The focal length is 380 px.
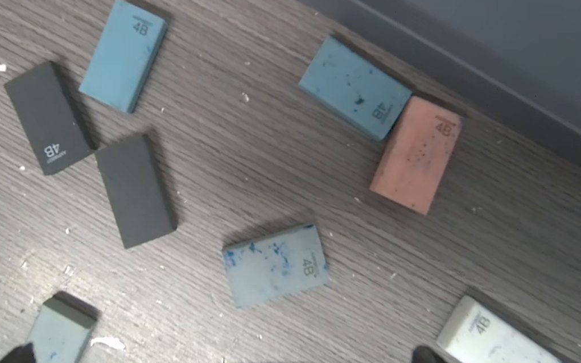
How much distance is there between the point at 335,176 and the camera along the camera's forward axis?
0.185 m

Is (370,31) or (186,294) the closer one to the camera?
(370,31)

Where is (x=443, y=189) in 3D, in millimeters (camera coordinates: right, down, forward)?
(68, 2, 190)

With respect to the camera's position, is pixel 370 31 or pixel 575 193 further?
pixel 575 193

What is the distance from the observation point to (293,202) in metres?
0.184

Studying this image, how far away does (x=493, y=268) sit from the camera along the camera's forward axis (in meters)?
0.196

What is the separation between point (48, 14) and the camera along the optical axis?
16.6 cm

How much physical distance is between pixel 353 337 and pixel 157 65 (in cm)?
15.0

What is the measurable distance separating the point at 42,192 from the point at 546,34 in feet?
0.805

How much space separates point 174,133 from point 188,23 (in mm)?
50

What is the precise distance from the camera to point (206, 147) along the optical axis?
17.8 cm

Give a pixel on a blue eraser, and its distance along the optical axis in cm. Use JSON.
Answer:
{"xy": [354, 85], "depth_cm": 17.3}

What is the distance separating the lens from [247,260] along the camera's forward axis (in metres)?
0.174

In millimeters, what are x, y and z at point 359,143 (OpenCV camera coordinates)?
(31, -17, 185)

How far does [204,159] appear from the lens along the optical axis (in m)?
0.178

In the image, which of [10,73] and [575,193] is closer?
[10,73]

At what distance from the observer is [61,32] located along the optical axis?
6.57 inches

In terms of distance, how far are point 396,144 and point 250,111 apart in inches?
2.63
